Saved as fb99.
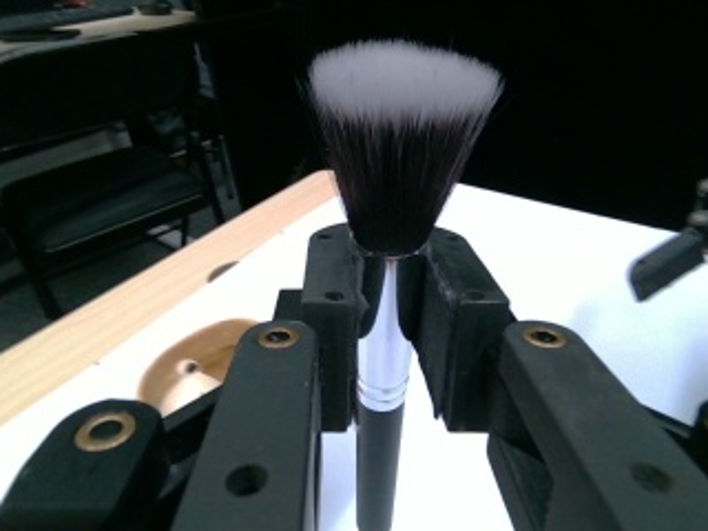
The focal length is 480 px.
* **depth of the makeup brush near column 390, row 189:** 8 cm
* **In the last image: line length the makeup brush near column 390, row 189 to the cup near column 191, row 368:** 14 cm
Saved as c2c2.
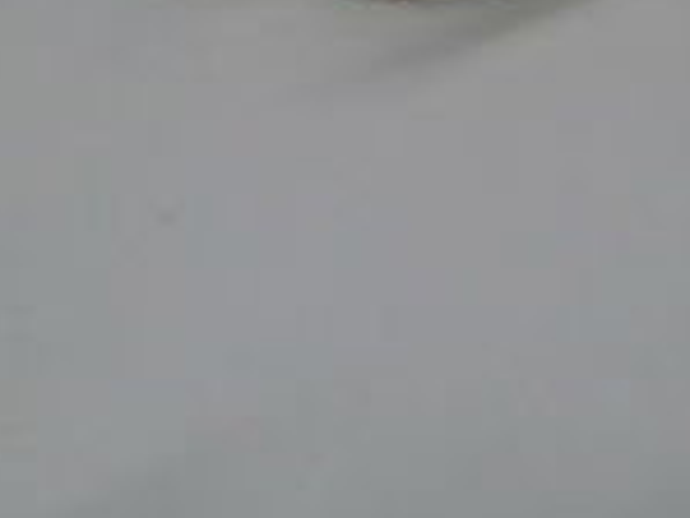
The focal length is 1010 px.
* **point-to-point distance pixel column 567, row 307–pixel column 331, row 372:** 5 cm
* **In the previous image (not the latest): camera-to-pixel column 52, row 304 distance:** 109 cm
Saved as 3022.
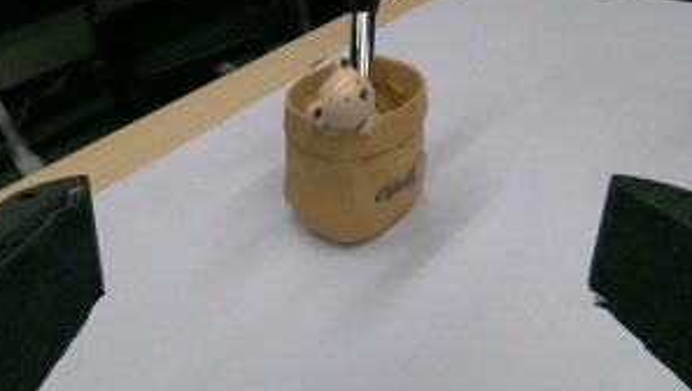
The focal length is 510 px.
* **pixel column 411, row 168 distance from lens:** 28 cm
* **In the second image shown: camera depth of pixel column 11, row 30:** 32 cm
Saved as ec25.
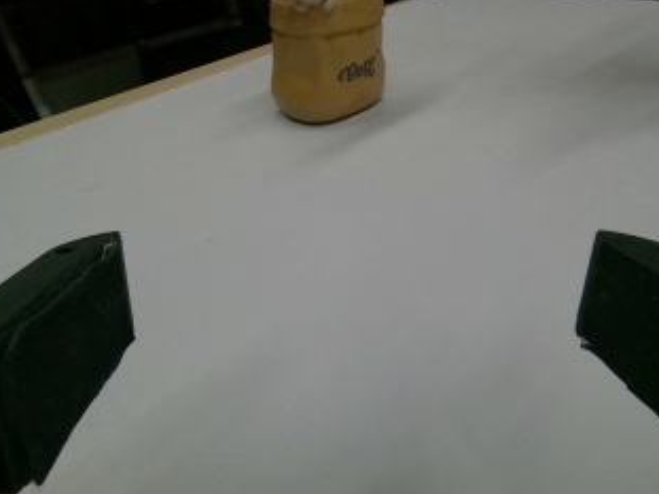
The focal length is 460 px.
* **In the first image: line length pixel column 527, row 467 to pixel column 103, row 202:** 115 cm
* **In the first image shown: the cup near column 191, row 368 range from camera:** 19 cm
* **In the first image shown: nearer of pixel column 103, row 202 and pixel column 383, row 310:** pixel column 383, row 310
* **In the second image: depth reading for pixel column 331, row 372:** 20 cm
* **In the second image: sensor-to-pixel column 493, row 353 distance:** 21 cm
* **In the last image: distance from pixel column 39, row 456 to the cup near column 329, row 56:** 28 cm
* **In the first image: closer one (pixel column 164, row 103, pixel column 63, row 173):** pixel column 164, row 103
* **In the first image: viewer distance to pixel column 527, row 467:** 7 cm
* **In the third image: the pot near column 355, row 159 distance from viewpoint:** 25 cm
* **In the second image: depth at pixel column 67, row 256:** 23 cm
